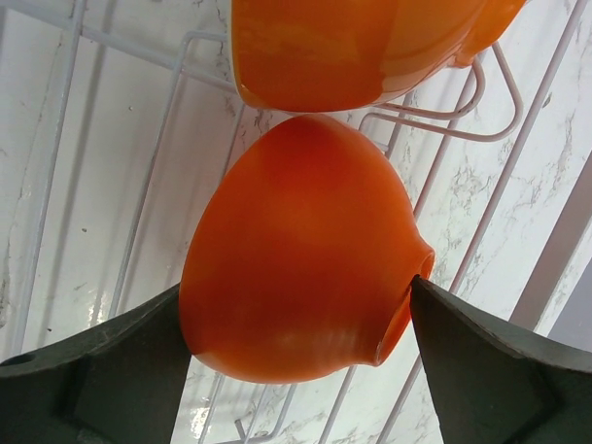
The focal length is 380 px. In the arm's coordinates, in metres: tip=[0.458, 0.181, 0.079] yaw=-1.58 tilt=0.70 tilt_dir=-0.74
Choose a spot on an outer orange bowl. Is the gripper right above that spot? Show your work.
Outer orange bowl: at (307, 55)
Where the gripper would land: (304, 287)
Error right in the image: about -0.020 m
Error up in the image: about 0.079 m
Image right, in the arm's axes = (cos(yaw), sin(yaw)) = (cos(-1.58), sin(-1.58)) = (-0.009, -1.000)
Image up, in the arm's axes = (-sin(yaw), cos(yaw)) = (1.000, -0.009)
Move = error right * image right + error up * image up = -0.020 * (-0.009, -1.000) + 0.079 * (1.000, -0.009) = (0.079, 0.019) m
New position = tip + move = (0.458, 0.181) + (0.079, 0.019) = (0.537, 0.200) m
Distance to move = sqrt(0.079^2 + 0.019^2) = 0.081 m
Lined up (within 0.02 m)? 0.081 >= 0.02, so no
